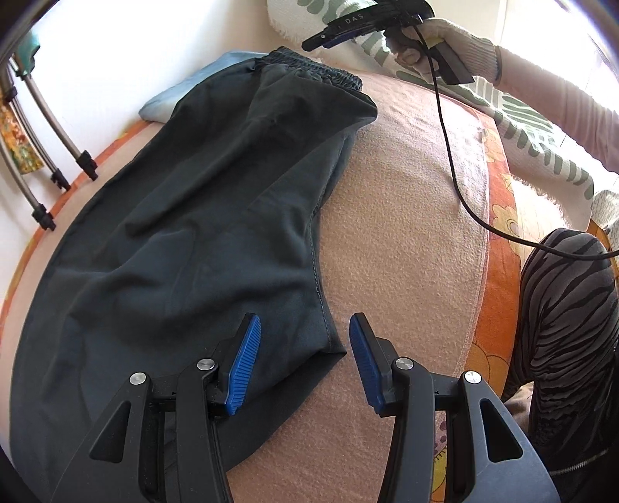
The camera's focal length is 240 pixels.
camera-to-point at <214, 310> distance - 14cm.
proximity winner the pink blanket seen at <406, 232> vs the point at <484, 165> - The pink blanket seen at <406, 232>.
